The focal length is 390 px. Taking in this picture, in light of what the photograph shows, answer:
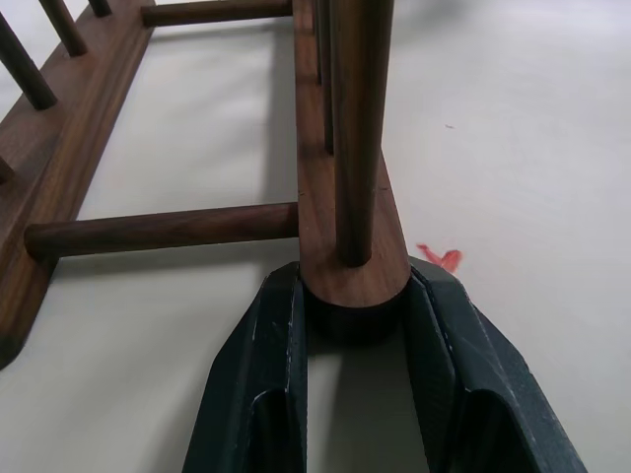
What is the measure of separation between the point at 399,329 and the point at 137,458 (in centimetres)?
6.4

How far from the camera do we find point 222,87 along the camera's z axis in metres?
0.165

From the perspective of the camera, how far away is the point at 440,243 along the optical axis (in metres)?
0.110

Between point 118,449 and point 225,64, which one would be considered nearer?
point 118,449

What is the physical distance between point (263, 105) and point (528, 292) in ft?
0.379

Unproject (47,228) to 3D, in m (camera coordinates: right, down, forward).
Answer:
(-0.073, -0.003, 0.105)

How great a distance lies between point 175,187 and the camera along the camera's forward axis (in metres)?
0.129

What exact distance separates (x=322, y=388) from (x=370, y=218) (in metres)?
0.040

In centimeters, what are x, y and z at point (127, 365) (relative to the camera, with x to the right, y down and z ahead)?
(-4.5, 3.1, 9.3)

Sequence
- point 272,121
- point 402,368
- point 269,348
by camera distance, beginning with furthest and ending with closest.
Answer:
point 272,121
point 402,368
point 269,348

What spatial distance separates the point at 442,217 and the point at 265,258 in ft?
0.175

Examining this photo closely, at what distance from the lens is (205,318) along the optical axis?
0.324 feet

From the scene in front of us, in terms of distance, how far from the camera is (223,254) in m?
0.111

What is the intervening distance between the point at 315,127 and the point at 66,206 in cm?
8.2

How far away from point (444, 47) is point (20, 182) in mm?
175

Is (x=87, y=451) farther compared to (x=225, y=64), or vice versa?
(x=225, y=64)

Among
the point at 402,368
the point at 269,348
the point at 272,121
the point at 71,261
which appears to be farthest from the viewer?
the point at 272,121

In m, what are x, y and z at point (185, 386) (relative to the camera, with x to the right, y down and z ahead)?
(-0.030, 0.034, 0.089)

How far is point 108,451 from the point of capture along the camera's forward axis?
8.2cm

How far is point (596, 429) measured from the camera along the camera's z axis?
8.0 centimetres

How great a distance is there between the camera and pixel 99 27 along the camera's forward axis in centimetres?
17.7

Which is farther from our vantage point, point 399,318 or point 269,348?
point 399,318

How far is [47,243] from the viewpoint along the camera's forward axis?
104 millimetres
